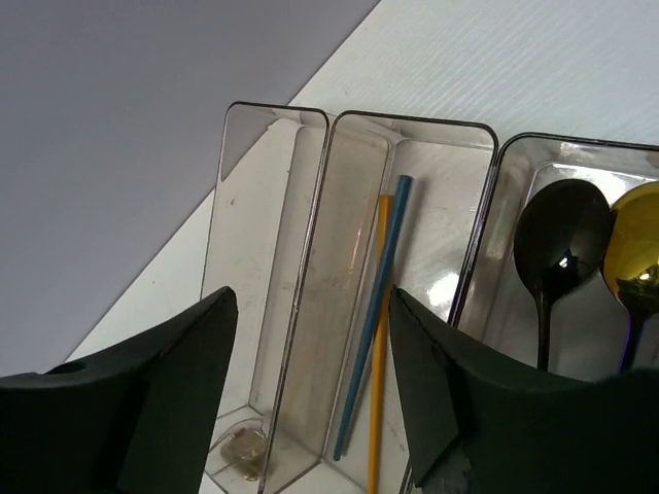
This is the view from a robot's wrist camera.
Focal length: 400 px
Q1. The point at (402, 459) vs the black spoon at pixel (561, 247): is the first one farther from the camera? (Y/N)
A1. Y

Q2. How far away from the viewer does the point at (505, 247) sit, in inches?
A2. 7.9 in

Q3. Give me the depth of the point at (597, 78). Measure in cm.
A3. 17.7 cm

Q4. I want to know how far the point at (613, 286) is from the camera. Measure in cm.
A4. 16.2 cm

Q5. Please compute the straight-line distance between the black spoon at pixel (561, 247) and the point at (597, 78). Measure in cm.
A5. 7.6 cm

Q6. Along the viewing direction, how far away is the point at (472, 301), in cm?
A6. 21.1 cm

